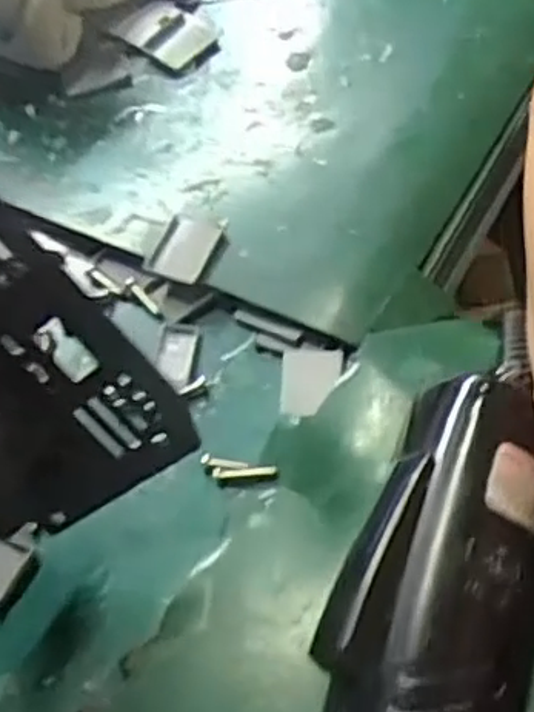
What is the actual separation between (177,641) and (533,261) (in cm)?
13.3

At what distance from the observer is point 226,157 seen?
0.309m

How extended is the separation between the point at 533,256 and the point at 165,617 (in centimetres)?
13.3

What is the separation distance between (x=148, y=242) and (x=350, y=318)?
70mm

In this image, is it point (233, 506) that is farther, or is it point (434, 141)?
point (434, 141)

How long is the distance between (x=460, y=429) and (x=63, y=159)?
180 mm

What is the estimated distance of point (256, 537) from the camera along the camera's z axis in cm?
24.0

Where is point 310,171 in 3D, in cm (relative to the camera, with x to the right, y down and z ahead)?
(1.5, -6.1, 30.4)

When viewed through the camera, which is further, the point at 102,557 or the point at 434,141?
the point at 434,141

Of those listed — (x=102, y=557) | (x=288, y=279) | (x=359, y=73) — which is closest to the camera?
(x=102, y=557)

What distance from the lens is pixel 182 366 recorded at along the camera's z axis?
27.6 cm

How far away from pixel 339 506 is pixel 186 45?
0.195 metres

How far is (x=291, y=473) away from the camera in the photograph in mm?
248

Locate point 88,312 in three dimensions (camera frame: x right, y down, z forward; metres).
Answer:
(-0.041, -0.010, 0.212)

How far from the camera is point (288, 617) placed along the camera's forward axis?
0.741 feet

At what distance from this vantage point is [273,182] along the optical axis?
0.303m

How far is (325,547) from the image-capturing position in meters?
0.233

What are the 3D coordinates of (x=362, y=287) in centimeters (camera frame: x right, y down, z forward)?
(2.9, -2.1, 27.3)

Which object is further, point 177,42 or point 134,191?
point 177,42

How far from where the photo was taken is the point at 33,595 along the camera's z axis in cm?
23.8

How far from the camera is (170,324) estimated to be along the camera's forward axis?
28.1 cm

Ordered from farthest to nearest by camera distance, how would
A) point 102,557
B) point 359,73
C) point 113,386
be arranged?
point 359,73 > point 102,557 > point 113,386
